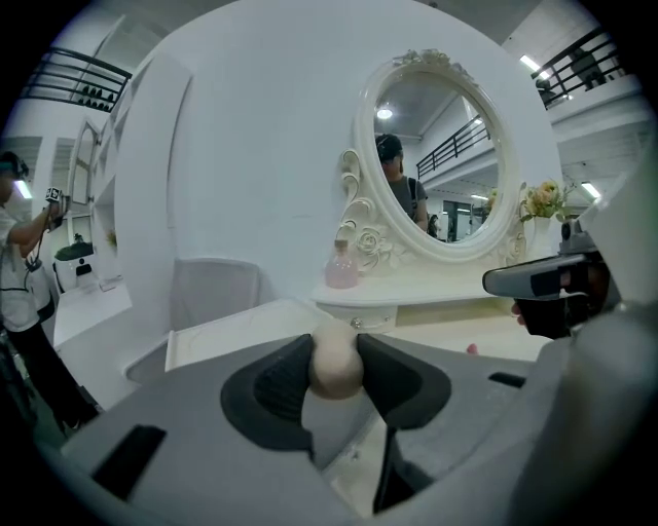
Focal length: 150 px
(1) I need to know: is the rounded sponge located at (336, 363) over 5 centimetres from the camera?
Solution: Yes.
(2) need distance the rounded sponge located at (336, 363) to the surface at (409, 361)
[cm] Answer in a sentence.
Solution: The 3D distance between the rounded sponge located at (336, 363) and the surface at (409, 361) comes to 4.8 centimetres.
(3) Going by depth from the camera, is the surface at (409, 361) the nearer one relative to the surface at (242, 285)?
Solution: Yes.
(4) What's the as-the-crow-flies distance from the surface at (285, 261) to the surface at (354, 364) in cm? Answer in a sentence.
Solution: The actual distance between the surface at (285, 261) and the surface at (354, 364) is close to 40.3 centimetres.
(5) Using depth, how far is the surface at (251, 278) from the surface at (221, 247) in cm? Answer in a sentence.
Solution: The distance separating the surface at (251, 278) and the surface at (221, 247) is roughly 17.3 centimetres.
